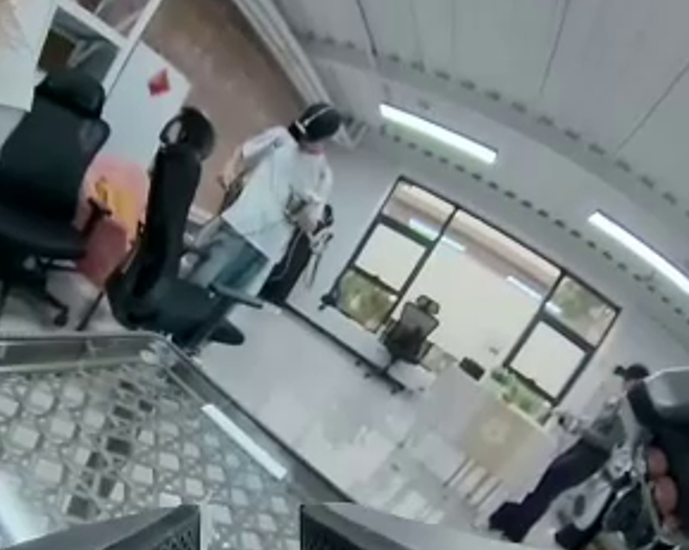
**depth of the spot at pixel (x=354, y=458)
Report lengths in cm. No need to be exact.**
The spot at pixel (x=354, y=458) lies at roughly 229 centimetres from the camera.

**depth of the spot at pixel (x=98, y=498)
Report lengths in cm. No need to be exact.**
The spot at pixel (x=98, y=498) lies at roughly 21 centimetres from the camera.

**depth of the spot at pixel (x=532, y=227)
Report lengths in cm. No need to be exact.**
The spot at pixel (x=532, y=227) lies at roughly 456 centimetres from the camera.

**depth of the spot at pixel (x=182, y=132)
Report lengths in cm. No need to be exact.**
The spot at pixel (x=182, y=132) lies at roughly 115 centimetres from the camera.

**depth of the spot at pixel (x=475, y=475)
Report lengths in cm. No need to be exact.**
The spot at pixel (x=475, y=475) lies at roughly 243 centimetres from the camera.

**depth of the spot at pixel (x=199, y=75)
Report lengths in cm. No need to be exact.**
The spot at pixel (x=199, y=75) lies at roughly 274 centimetres from the camera.

